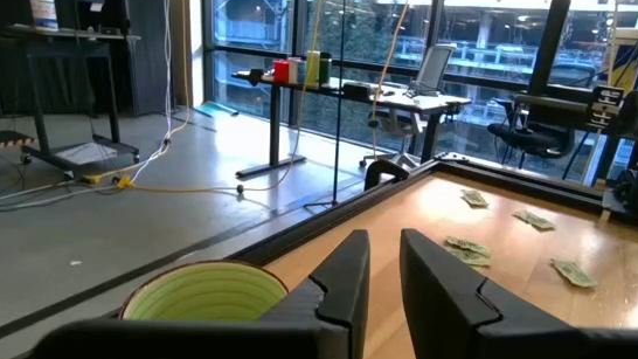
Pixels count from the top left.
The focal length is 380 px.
Prompt: Is the distance from the camera to the mug seen at [201, 292] smaller than the distance from the camera to the surface at [184, 336]?
Response: No

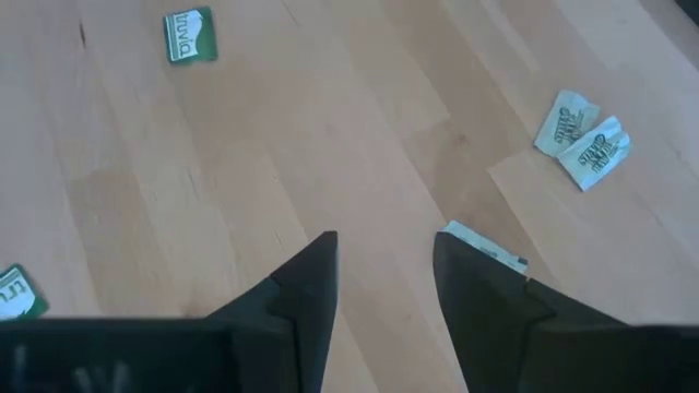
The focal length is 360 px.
Prompt: Is the distance from the camera to the surface at [358, 71] smaller than the distance from the camera to the surface at [179, 296]?
Response: No

